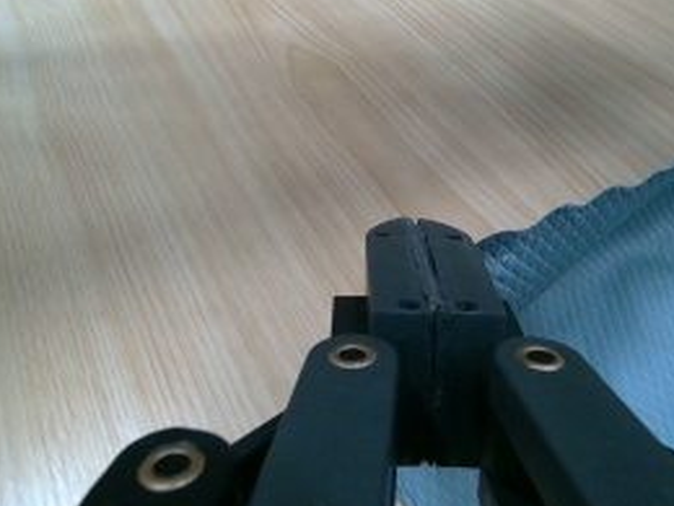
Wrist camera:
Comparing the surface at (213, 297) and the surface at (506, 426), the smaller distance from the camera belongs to the surface at (506, 426).
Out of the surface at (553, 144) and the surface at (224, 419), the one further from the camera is the surface at (553, 144).
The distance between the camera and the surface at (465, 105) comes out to 22 centimetres.
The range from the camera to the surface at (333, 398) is 6 centimetres.
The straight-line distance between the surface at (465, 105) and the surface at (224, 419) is 15 centimetres.
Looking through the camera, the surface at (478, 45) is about 24 centimetres away.
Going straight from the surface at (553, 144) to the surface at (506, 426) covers 16 centimetres.
